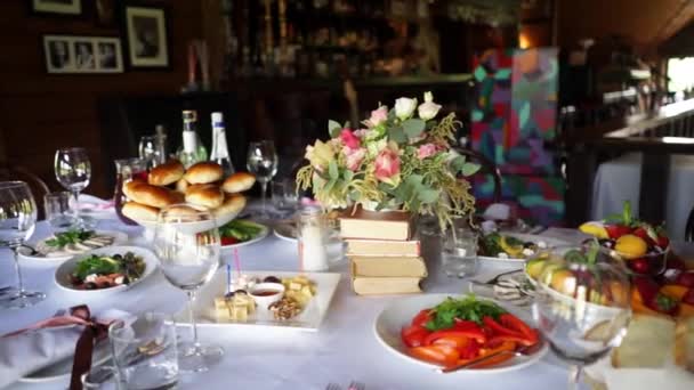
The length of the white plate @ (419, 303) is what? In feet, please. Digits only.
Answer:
0.8
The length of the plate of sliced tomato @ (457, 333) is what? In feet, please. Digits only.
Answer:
0.8
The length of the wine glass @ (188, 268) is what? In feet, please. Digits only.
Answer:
0.8
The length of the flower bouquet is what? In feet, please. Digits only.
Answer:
1.0
